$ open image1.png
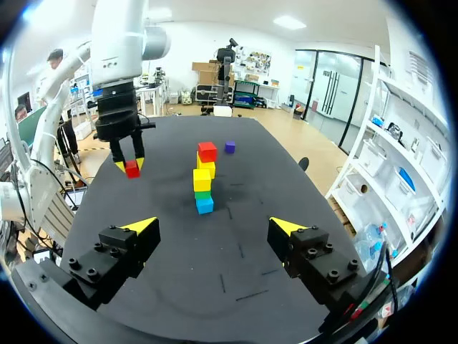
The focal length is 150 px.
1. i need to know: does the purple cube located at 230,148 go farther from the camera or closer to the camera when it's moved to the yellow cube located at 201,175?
closer
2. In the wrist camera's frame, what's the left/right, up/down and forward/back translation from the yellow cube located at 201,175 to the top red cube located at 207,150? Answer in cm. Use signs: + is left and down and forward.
-1.0, -4.8, +1.8
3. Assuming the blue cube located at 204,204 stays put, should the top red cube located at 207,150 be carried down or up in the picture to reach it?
down
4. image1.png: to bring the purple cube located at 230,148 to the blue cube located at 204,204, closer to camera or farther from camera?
closer
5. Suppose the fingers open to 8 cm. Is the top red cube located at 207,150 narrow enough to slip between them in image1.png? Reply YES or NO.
YES.
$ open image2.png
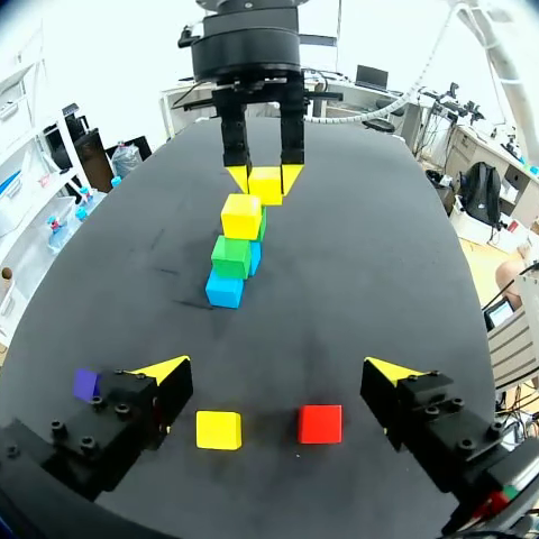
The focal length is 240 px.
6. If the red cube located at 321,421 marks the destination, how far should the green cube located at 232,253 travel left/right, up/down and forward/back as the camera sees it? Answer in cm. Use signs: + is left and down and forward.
-7.3, +12.8, -5.9
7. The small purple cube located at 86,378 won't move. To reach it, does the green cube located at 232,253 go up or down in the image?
down
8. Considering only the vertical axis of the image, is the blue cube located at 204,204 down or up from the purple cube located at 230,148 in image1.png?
down
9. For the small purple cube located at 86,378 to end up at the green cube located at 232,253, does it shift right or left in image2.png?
right
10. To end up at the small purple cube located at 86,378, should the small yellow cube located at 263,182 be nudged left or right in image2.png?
left
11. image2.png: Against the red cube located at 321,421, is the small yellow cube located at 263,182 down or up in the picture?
up
